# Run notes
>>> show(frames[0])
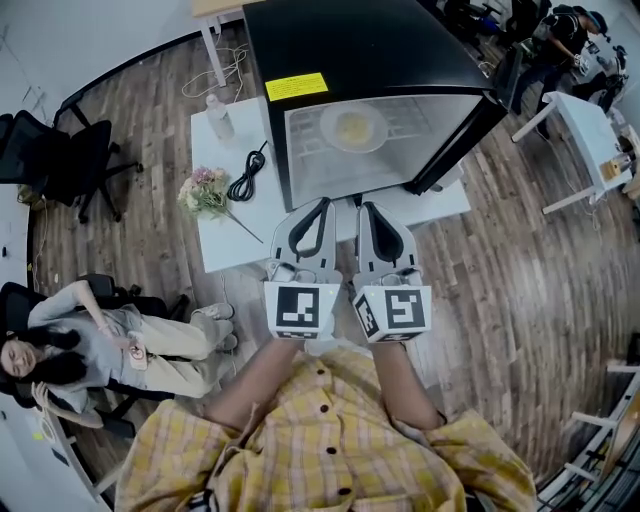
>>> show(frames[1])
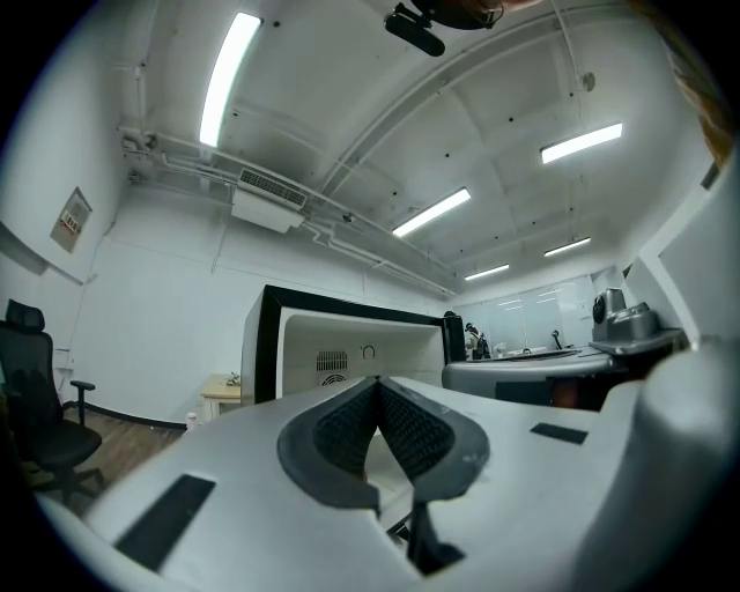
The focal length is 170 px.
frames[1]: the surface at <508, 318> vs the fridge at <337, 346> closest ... the fridge at <337, 346>
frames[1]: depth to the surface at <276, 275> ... 2.26 m
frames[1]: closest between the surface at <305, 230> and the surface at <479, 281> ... the surface at <305, 230>
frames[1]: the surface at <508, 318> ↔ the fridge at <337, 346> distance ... 5.28 m
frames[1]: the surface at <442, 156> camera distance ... 1.91 m
